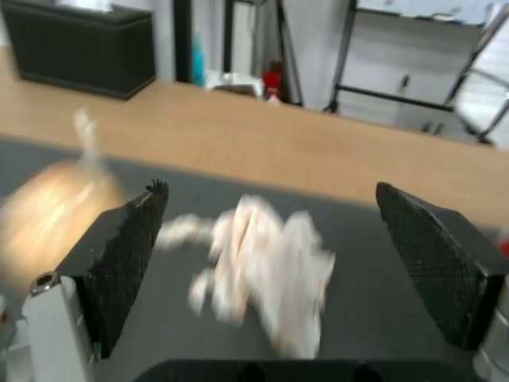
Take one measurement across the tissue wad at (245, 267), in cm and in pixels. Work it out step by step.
Real size ≈ 11.8 cm
Endpoints: (228, 322), (267, 202)
Apparent size = √((267 - 228)² + (322 - 202)²) = 126 px
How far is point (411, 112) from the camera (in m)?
2.573
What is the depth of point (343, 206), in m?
0.296
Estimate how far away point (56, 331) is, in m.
0.060
